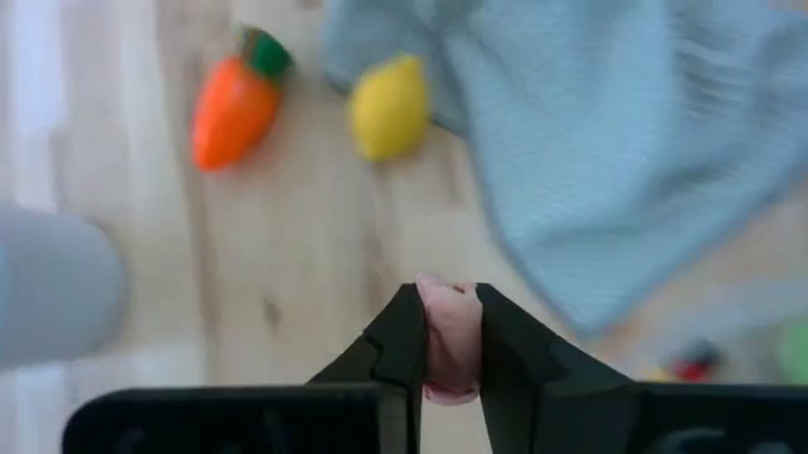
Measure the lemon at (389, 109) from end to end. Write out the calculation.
True size ~ 5.0 cm
Endpoints: (379, 67), (400, 154)
Size in pixels = sqrt((400 - 379)**2 + (154 - 67)**2) = 89 px
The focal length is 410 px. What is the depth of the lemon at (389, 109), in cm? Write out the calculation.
Depth = focal length * true size / size in pixels = 410 * 5.0 / 89 = 23.0 cm
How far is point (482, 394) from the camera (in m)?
0.087
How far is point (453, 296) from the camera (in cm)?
9.1
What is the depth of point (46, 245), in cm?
22.2
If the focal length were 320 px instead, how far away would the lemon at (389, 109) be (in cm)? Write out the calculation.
Depth = focal length * true size / size in pixels = 320 * 5.0 / 89 = 18.0 cm
